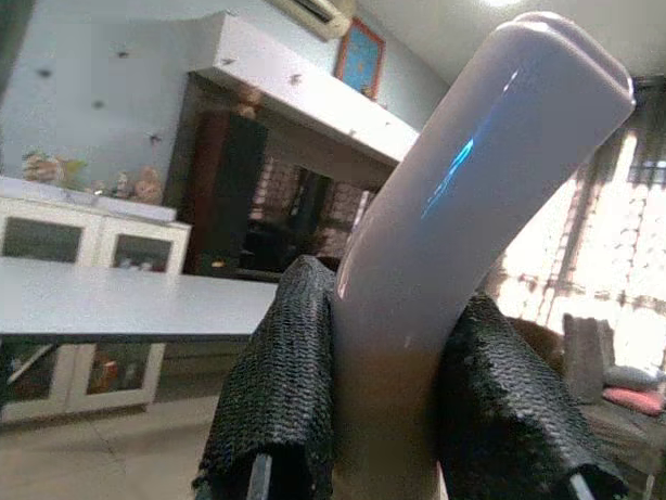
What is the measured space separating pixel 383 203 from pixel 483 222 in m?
0.018

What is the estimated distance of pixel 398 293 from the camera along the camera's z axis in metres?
0.069

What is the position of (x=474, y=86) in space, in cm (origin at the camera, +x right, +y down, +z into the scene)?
(2.3, -2.7, 7.0)

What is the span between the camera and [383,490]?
0.076 metres

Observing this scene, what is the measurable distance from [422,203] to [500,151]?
1.4 centimetres

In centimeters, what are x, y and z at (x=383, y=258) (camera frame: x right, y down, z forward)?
(0.8, 0.1, 7.2)

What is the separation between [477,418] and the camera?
6.1cm

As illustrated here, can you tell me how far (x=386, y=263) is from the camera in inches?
2.80

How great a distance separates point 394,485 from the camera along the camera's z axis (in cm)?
7.6

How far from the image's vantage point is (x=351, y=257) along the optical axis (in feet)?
0.251

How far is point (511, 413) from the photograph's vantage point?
5.7cm

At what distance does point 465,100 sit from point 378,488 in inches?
2.65

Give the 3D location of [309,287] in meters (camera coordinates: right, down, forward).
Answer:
(-0.004, 0.006, 0.076)

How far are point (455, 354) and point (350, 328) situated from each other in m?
0.017

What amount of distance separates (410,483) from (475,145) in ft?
0.188

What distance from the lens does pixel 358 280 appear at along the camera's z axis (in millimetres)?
72

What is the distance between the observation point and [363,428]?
75mm

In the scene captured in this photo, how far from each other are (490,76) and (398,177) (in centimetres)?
2.1
